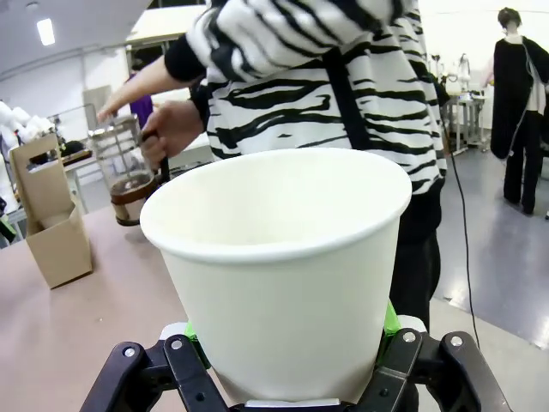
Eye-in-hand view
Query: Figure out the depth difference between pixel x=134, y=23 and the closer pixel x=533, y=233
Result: It's 2.3m farther away.
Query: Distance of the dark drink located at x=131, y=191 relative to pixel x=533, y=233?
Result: About 2.5m.
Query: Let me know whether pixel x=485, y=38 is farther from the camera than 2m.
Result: Yes.
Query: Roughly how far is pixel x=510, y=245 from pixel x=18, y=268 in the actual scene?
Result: Roughly 2.5m in a straight line.
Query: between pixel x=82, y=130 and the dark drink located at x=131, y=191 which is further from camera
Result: Pixel x=82, y=130 is farther.
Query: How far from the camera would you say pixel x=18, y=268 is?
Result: About 0.5m.
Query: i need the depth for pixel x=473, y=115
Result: Pixel x=473, y=115 sits about 3.8m away.
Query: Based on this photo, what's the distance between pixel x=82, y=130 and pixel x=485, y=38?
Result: Estimated: 8.0m.
